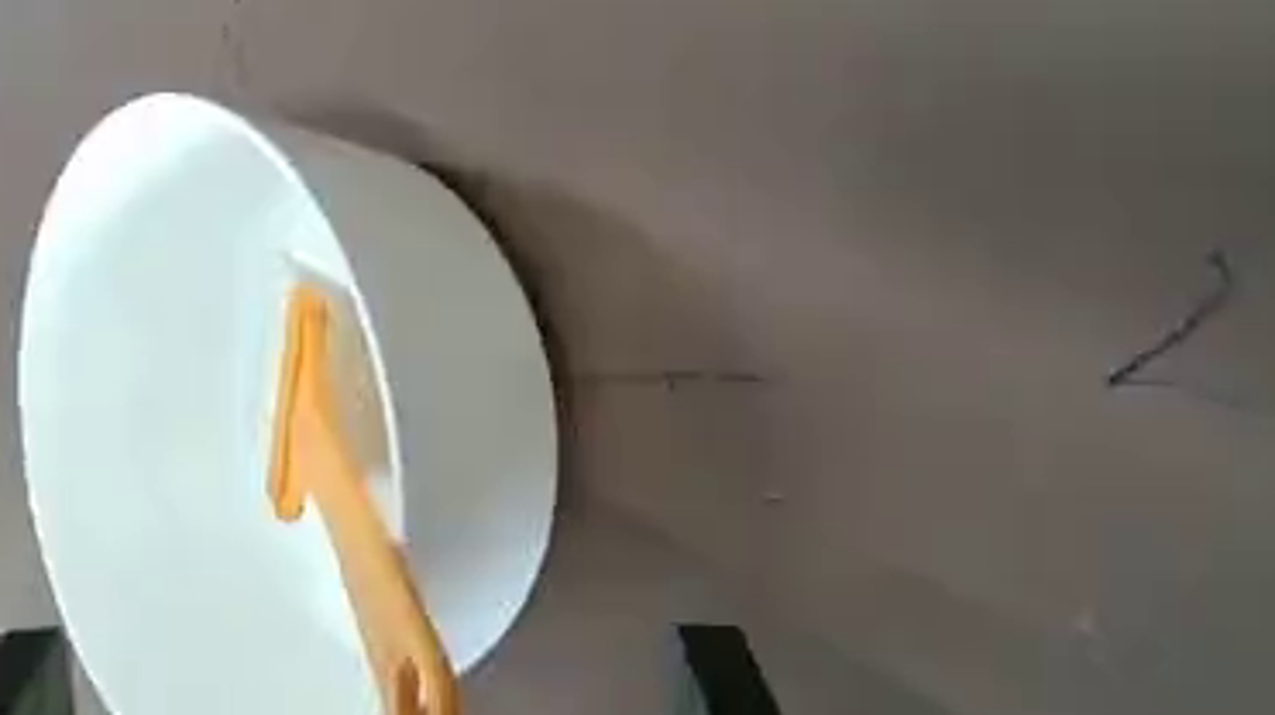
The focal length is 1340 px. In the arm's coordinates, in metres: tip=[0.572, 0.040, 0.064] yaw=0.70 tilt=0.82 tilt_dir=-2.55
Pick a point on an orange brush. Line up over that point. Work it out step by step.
Orange brush: pixel (362, 548)
Spot straight below the gripper: (720, 538)
Error right in the image ≈ -0.029 m
Error up in the image ≈ 0.002 m
Image right, in the arm's axes = (cos(yaw), sin(yaw)) = (cos(0.70), sin(0.70)) = (0.765, 0.644)
Image up, in the arm's axes = (-sin(yaw), cos(yaw)) = (-0.644, 0.765)
Move = error right * image right + error up * image up = -0.029 * (0.765, 0.644) + 0.002 * (-0.644, 0.765) = (-0.023, -0.017) m
New position = tip + move = (0.572, 0.040) + (-0.023, -0.017) = (0.549, 0.023) m
Length of the move = sqrt((-0.023)^2 + (-0.017)^2) = 0.029 m
Lined up before the move (within 0.02 m)? 0.029 >= 0.02, so no
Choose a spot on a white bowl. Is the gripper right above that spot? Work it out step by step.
White bowl: pixel (176, 493)
Spot straight below the gripper: (720, 538)
Error right in the image ≈ -0.120 m
Error up in the image ≈ -0.012 m (as if seen from straight overhead; perspective puts the point's pixel above the landing spot)
Image right, in the arm's axes = (cos(yaw), sin(yaw)) = (cos(0.70), sin(0.70)) = (0.765, 0.644)
Image up, in the arm's axes = (-sin(yaw), cos(yaw)) = (-0.644, 0.765)
Move = error right * image right + error up * image up = -0.120 * (0.765, 0.644) + (-0.012) * (-0.644, 0.765) = (-0.084, -0.086) m
New position = tip + move = (0.572, 0.040) + (-0.084, -0.086) = (0.488, -0.046) m
Length of the move = sqrt((-0.084)^2 + (-0.086)^2) = 0.120 m
Lined up (within 0.02 m)? 0.120 >= 0.02, so no
